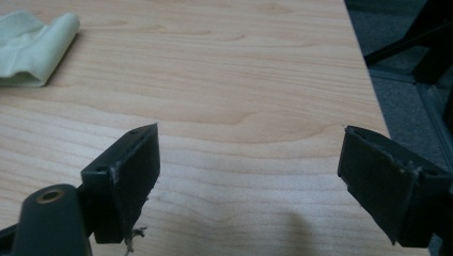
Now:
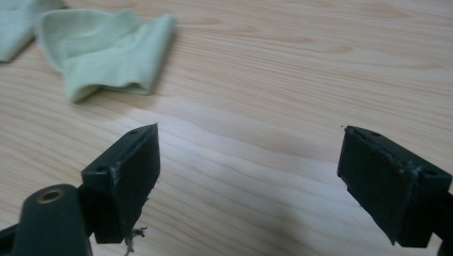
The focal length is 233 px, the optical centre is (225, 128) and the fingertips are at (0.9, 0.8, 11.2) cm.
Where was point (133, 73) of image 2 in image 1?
[22, 62]
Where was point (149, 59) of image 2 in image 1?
[43, 51]
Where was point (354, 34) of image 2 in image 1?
[247, 25]
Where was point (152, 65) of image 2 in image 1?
[47, 57]
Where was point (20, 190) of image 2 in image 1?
out of view
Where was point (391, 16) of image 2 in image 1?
[278, 11]
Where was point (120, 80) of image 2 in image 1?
[7, 70]
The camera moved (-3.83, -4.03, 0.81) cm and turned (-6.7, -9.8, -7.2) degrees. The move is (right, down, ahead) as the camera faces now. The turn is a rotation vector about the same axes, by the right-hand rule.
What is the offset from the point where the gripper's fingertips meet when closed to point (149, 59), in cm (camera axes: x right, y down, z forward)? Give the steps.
Same point in image 1: (43, 51)
Lens distortion: small
Without the rotation = (43, 51) rotated by (6.7, 9.8, 7.2) degrees = (105, 11)
Shift in y = 11 - 59 = -48 px
Pixels from centre = 11 - 128 = -117 px
Depth = (focal length * move down - pixels from centre * move ahead) / shift = (233 * (-4.03) - (-117) * 0.81) / (-48) = (-938.99 - (-94.77)) / (-48) = -844.22 / (-48) = 17.6 cm
Right of the camera = (x - centre x) * depth / focal length = (149 - 225) * 17.6 / 233 = -5.7 cm
Down from the camera = (y - centre y) * depth / focal length = (59 - 128) * 17.6 / 233 = -5.2 cm
Offset = (right, down, depth) - fingertips = (-5.7, -5.2, 17.6) - (0.9, 0.8, 11.2) = (-6.6, -6.0, 6.4) cm
Is that point where the fingertips would close? no
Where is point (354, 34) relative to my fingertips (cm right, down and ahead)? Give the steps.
Same point in image 1: (247, 25)
Lens distortion: small
Without the rotation = (247, 25) rotated by (6.7, 9.8, 7.2) degrees = (307, -8)
Shift in x = 307 - 354 = -47 px
Pixels from centre = 307 - 225 = 82 px
Depth = (focal length * move right - pixels from centre * move ahead) / shift = (233 * (-3.83) - 82 * 0.81) / (-47) = (-892.39 - 66.42) / (-47) = -958.81 / (-47) = 20.4 cm
Right of the camera = (x - centre x) * depth / focal length = (354 - 225) * 20.4 / 233 = 11.3 cm
Down from the camera = (y - centre y) * depth / focal length = (34 - 128) * 20.4 / 233 = -8.2 cm
Offset = (right, down, depth) - fingertips = (11.3, -8.2, 20.4) - (0.9, 0.8, 11.2) = (10.4, -9.0, 9.2) cm
Is that point where the fingertips would close? no
